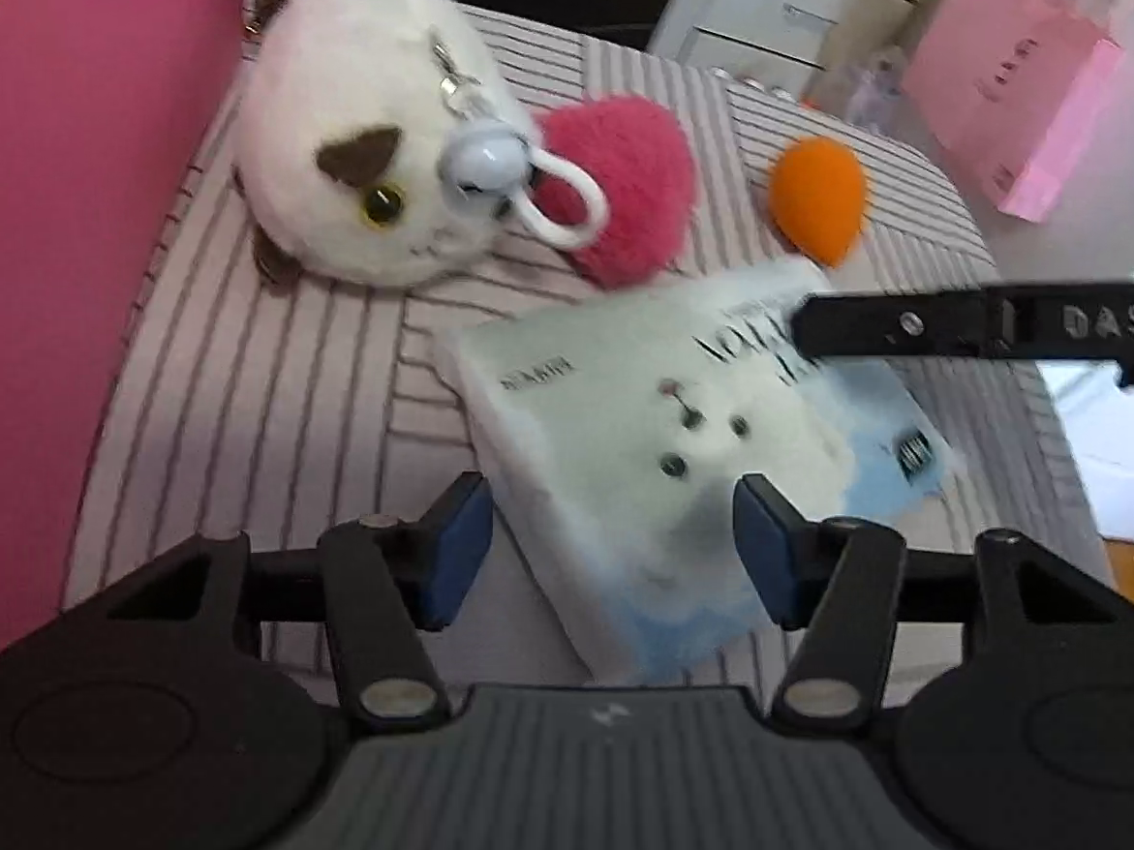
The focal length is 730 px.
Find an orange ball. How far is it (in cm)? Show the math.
Position in the image: (819, 189)
Edges: (772, 168), (862, 222)
Span in the image = sqrt((862 - 772)**2 + (222 - 168)**2) = 105 px
Physical span ~ 3.8 cm
Depth = focal length * physical span / span in the image = 730 * 3.8 / 105 = 26.4 cm
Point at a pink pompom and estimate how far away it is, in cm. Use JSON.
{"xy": [626, 141], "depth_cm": 20.4}
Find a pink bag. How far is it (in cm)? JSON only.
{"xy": [1013, 71], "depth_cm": 74.2}
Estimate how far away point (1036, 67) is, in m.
0.70
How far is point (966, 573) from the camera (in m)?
0.09
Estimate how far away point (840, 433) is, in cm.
18.8
